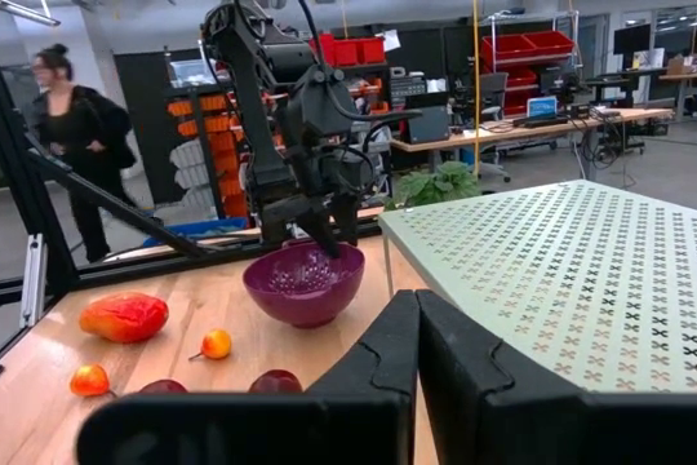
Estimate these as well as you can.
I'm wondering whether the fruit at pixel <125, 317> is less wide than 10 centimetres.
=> Yes
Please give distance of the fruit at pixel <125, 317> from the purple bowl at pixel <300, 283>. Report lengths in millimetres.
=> Approximately 216 millimetres
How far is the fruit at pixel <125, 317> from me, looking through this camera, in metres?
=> Approximately 0.512 metres
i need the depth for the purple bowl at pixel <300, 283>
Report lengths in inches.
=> Approximately 22.1 inches
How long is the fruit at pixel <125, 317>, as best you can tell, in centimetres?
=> Approximately 11.0 centimetres
